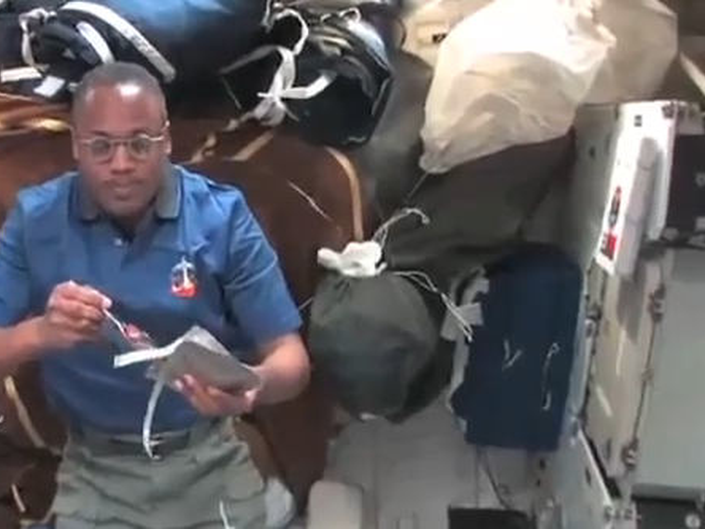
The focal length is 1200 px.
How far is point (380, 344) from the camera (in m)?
2.23
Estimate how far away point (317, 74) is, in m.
2.29
